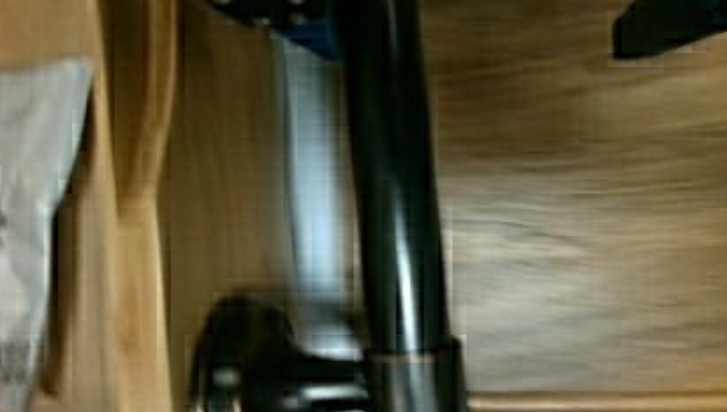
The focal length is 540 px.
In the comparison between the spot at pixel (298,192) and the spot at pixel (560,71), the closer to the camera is the spot at pixel (560,71).
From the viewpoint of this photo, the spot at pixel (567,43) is 8 inches away.
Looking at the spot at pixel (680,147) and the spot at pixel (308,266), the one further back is the spot at pixel (308,266).
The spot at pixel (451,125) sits 8 inches from the camera.
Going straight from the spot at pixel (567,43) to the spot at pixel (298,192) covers 5 inches.
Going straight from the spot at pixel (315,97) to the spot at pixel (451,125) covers 2 inches.
